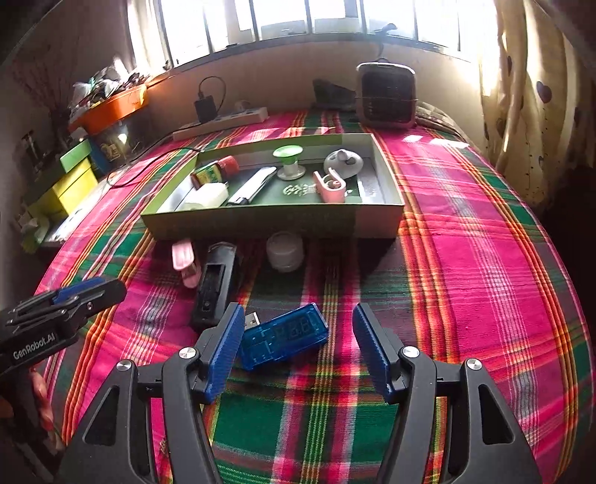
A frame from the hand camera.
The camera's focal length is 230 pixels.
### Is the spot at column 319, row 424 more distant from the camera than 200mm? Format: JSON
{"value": false}

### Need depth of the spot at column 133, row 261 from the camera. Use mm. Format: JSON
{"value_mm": 200}

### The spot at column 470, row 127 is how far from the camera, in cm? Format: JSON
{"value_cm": 44.2}

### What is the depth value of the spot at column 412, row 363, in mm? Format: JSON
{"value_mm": 67}

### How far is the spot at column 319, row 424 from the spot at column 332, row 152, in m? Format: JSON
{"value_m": 0.280}

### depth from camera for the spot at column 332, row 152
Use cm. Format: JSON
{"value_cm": 26.9}

